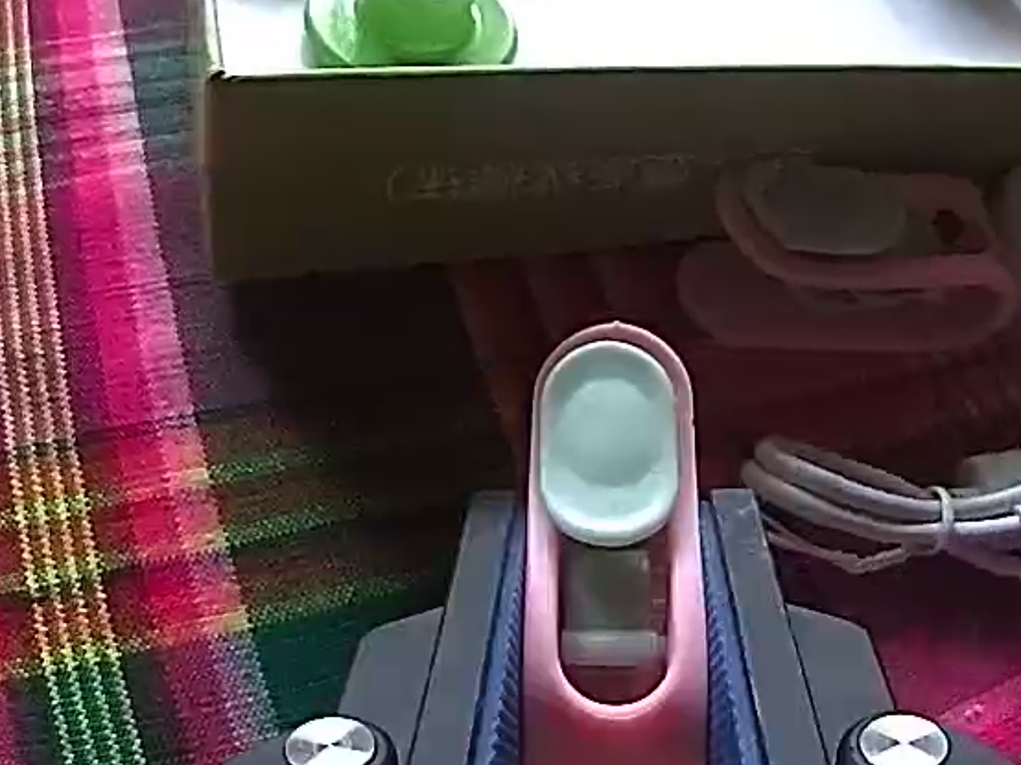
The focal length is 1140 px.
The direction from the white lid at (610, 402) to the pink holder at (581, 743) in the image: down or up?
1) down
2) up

1)

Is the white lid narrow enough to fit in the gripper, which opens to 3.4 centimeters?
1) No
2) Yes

2)

